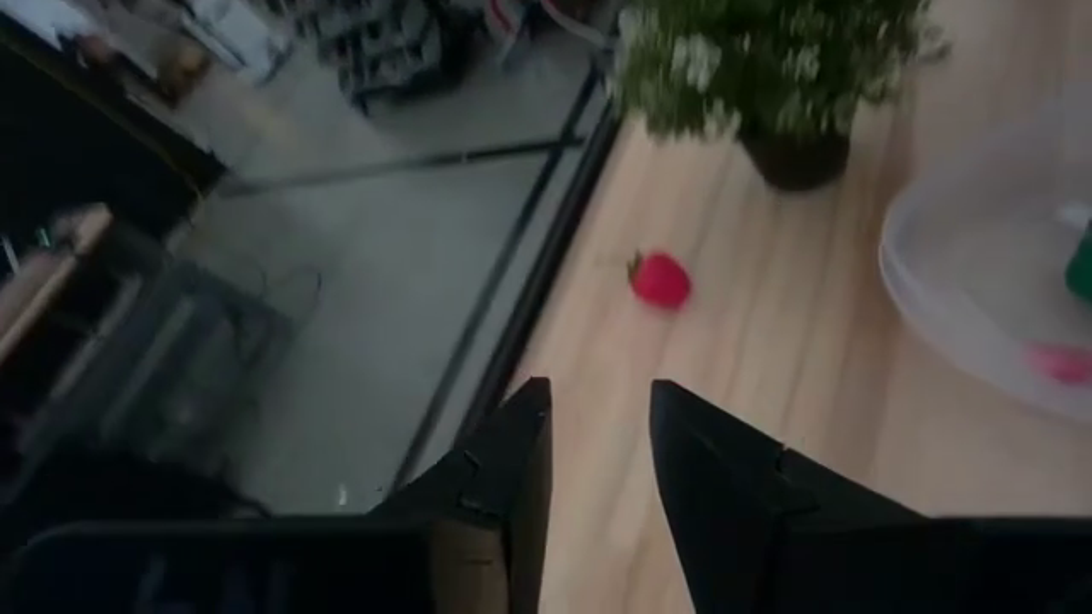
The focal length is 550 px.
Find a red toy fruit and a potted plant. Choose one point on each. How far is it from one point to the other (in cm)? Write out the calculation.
Red toy fruit: at (657, 275), depth ≈ 41.4 cm
Potted plant: at (760, 69), depth ≈ 30.3 cm
Gap in the image plane ≈ 11.3 cm
Depth gap = 41.4 - 30.3 = 11.1 cm
Straight-line distance = sqrt(gap in the image plane^2 + depth gap^2) = sqrt(11.3^2 + 11.1^2) = 15.8 cm
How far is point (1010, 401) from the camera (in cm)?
28.2
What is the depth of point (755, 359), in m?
0.371
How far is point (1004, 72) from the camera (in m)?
0.377
